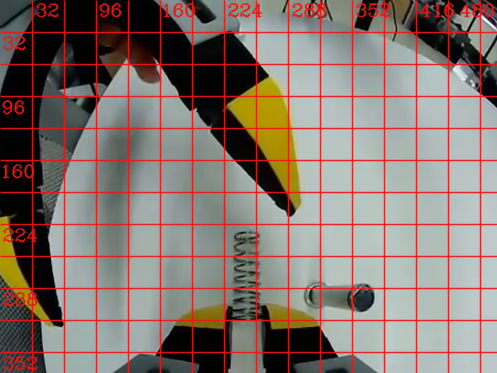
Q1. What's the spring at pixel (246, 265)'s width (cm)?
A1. 1.6 centimeters

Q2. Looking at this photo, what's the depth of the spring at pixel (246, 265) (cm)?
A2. 12.7 centimeters

